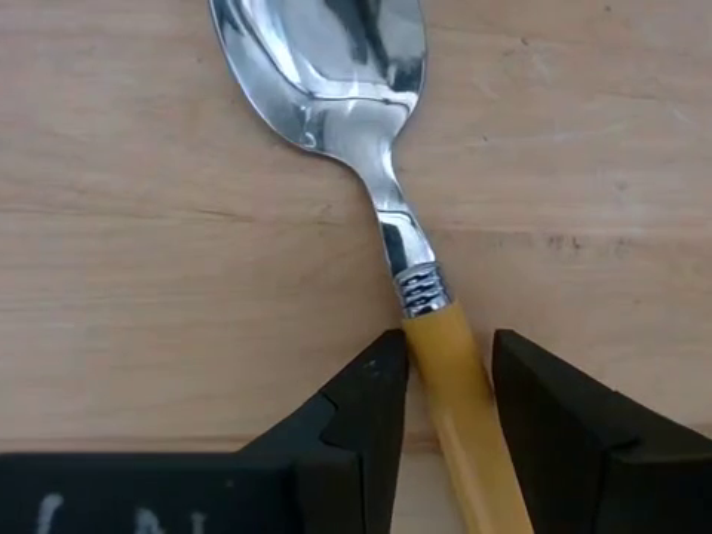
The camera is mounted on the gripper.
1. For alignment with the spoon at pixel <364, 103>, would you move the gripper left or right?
left
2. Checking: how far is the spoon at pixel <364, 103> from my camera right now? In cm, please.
9.5
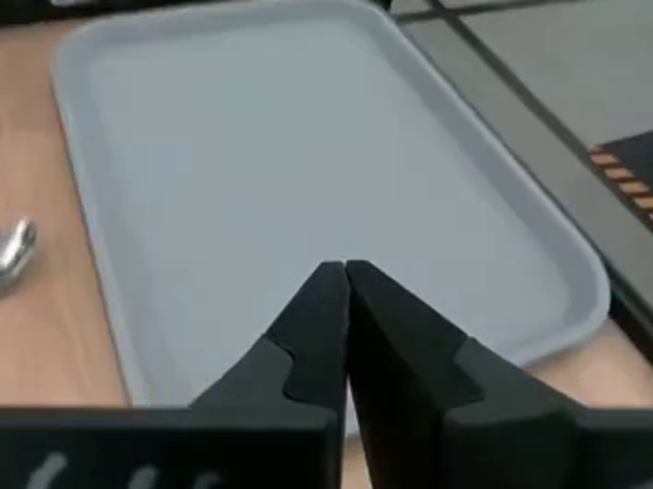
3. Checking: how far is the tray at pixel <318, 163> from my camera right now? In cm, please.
50.7
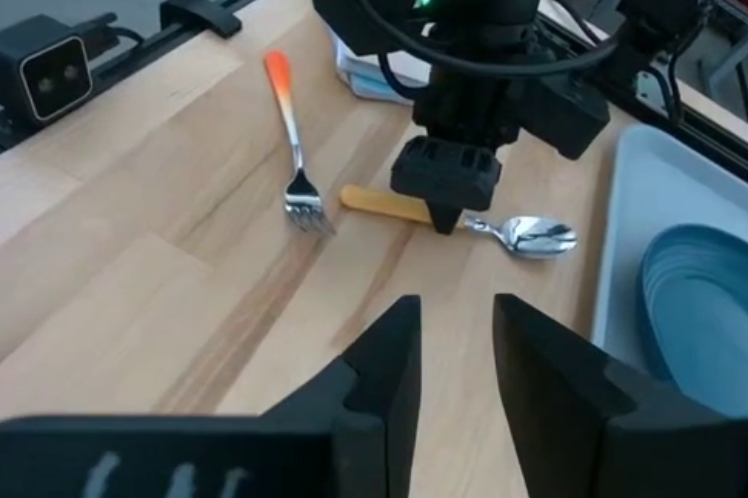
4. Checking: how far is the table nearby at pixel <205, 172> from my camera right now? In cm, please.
32.0
